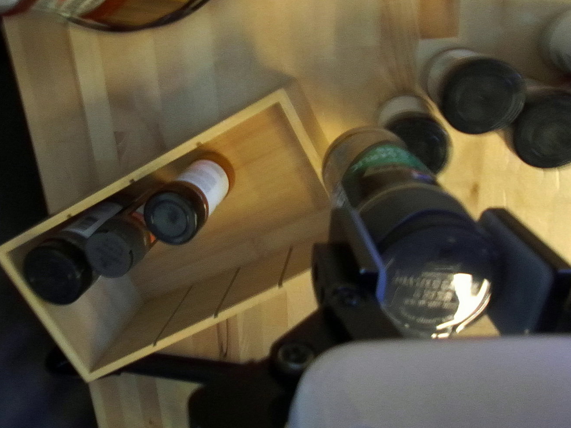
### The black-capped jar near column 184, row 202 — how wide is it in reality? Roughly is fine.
4 cm

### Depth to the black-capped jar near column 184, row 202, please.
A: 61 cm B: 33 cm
B

